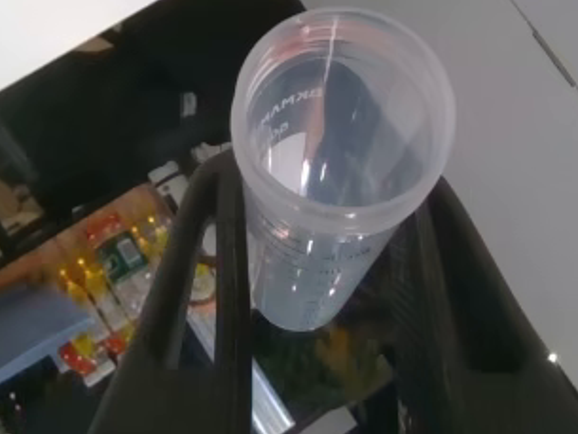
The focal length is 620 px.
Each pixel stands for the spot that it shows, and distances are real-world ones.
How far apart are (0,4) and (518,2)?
313mm

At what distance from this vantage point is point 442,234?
0.101 m

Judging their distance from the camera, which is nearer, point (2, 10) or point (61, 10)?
point (2, 10)

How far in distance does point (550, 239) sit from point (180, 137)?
0.633 metres

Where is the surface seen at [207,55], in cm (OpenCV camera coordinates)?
(-12.9, -25.3, 95.6)

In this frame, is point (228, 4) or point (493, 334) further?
point (228, 4)

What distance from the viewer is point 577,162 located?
1.458 feet

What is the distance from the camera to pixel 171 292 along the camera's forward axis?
0.092m

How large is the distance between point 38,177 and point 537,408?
908mm

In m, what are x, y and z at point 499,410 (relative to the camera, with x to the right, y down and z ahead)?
(0.025, 0.023, 0.076)

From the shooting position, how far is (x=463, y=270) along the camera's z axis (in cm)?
9.5

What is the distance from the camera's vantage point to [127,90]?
0.988 m

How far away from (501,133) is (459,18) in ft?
0.333

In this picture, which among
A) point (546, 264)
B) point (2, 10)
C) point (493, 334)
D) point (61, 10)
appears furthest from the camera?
point (546, 264)

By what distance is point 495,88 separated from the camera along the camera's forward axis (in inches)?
18.78

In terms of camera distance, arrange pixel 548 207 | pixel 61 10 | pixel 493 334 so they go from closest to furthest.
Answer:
pixel 493 334 < pixel 61 10 < pixel 548 207

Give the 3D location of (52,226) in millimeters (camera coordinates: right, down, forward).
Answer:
(-340, 13, 869)

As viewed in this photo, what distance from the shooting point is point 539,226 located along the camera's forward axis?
1.756 feet

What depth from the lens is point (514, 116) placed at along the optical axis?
0.479m

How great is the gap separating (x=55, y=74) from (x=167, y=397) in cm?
95.1

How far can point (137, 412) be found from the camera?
0.076 meters

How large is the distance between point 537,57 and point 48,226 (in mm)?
698
